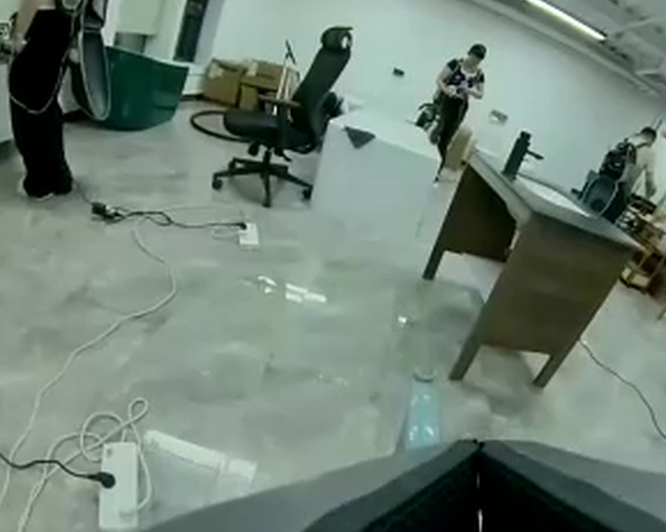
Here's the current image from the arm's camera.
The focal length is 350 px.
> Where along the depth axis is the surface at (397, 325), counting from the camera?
4.9 feet
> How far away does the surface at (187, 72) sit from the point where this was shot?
10.5 feet
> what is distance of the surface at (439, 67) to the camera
15.5 feet
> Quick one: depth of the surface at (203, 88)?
14.2 feet
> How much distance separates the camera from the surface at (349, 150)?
7.0 feet
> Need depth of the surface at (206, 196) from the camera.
7.1 feet
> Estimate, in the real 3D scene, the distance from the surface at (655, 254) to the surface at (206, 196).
12.9 feet
